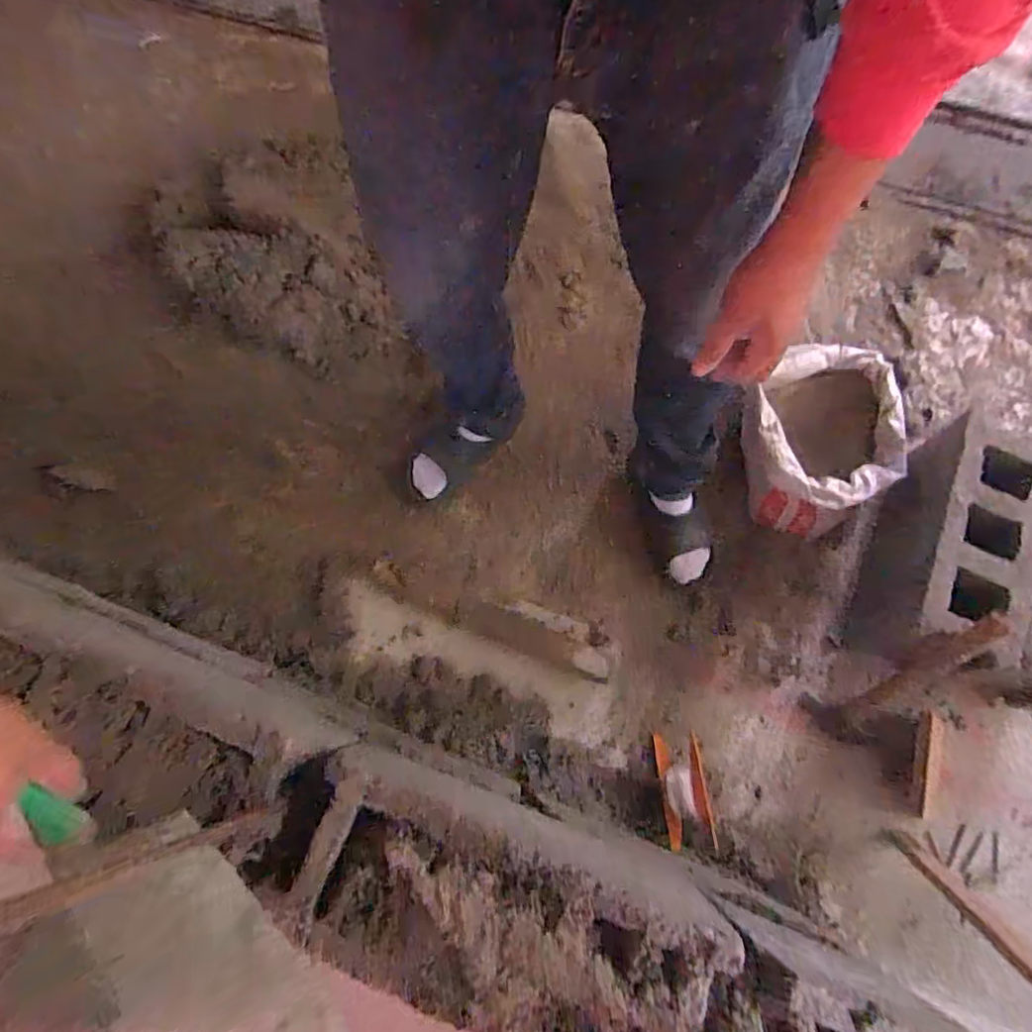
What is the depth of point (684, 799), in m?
0.88
